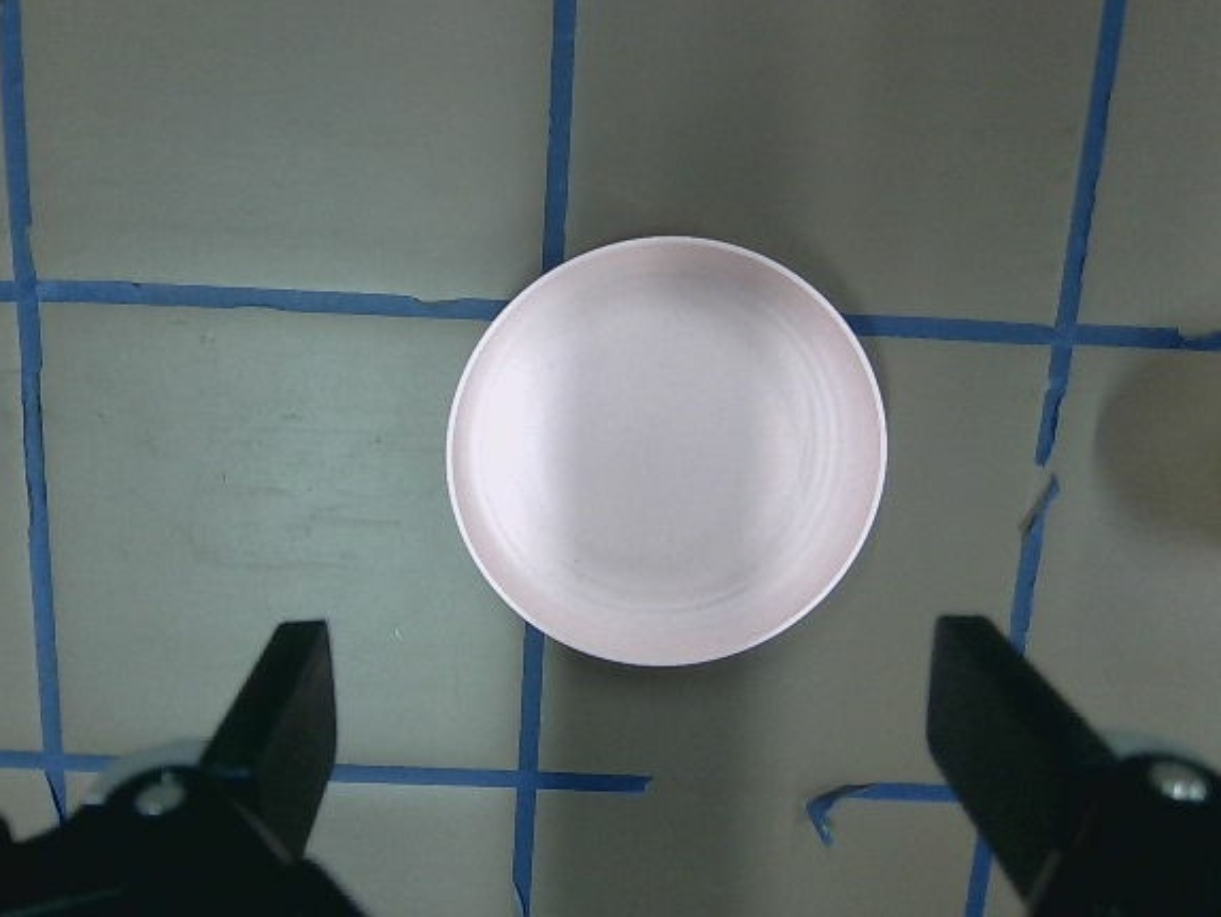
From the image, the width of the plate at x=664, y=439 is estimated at 0.196 m.
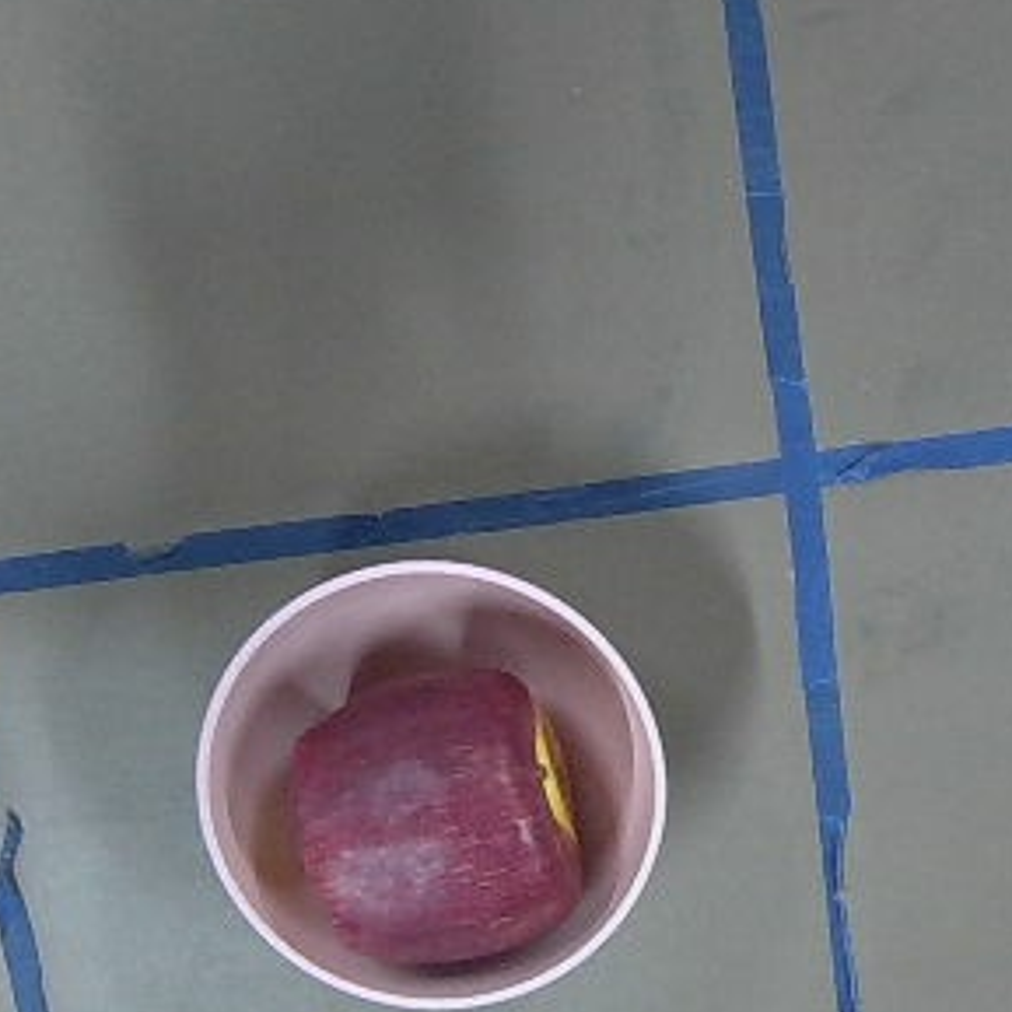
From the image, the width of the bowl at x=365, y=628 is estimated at 0.119 m.
